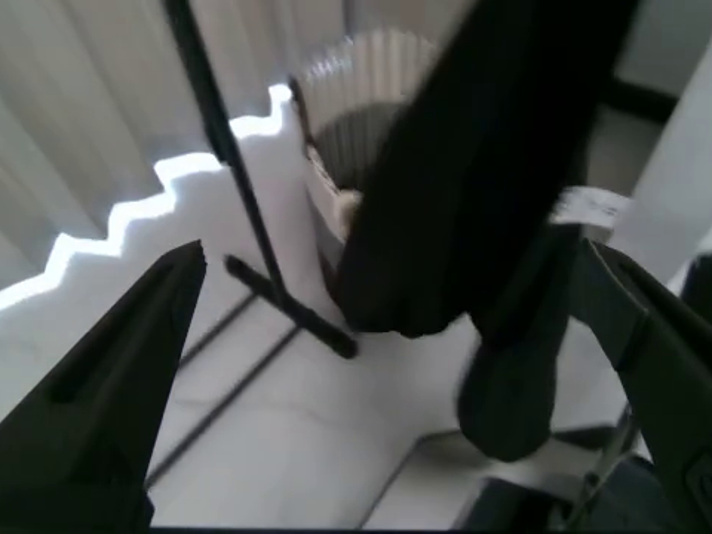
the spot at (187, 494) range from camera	872 millimetres
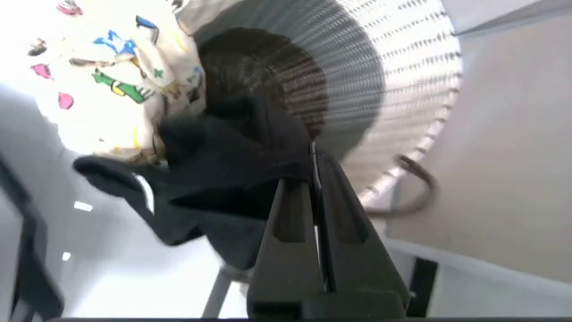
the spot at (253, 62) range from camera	689 millimetres
